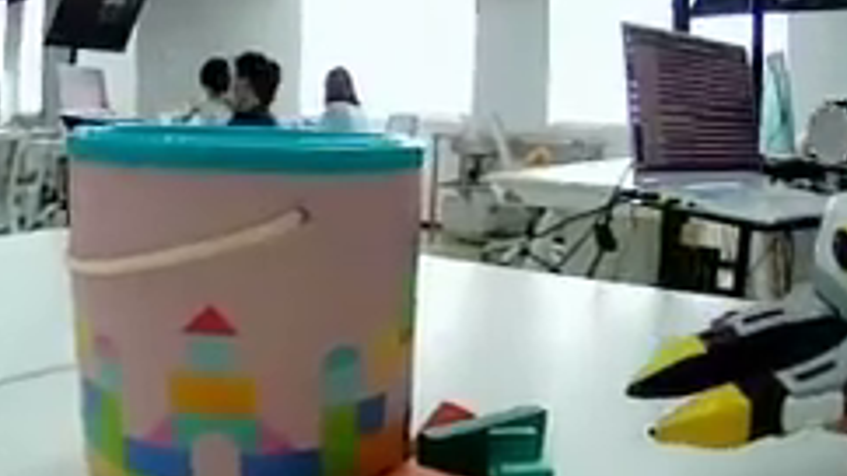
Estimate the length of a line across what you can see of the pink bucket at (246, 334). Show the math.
True span: about 17.3 cm
Edge pixels: (75, 328), (411, 340)
Apparent span = sqrt((411 - 75)^2 + (340 - 328)^2) = 336 px
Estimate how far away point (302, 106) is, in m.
5.885
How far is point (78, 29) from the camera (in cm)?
339.3
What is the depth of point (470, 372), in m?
0.601
